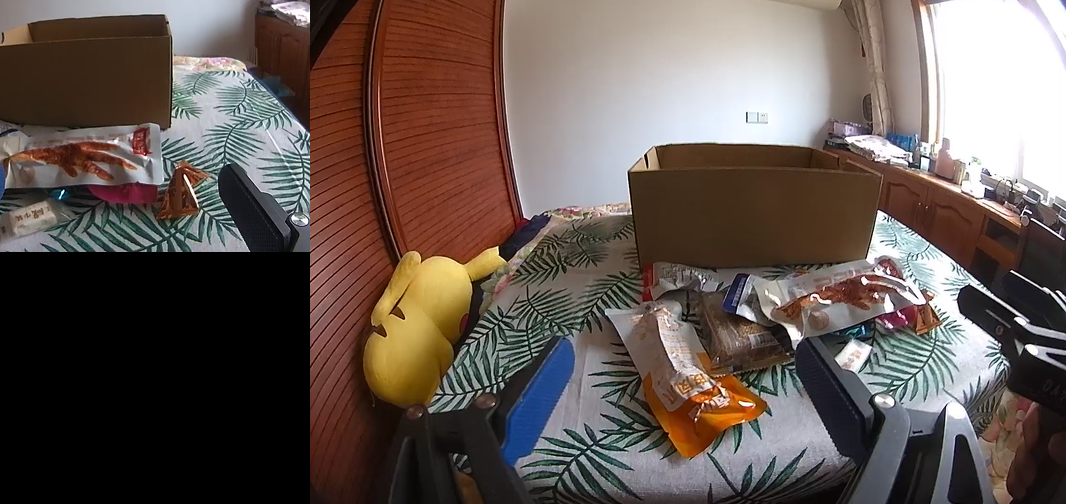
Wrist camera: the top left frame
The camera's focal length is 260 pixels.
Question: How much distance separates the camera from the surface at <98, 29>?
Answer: 0.489 m

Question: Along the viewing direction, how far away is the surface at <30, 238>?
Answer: 0.184 m

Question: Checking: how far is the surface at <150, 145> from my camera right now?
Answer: 0.236 m

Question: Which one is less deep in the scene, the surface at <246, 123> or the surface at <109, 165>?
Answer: the surface at <109, 165>

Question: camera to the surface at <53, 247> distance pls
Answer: 0.179 m

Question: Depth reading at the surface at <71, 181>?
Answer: 0.212 m

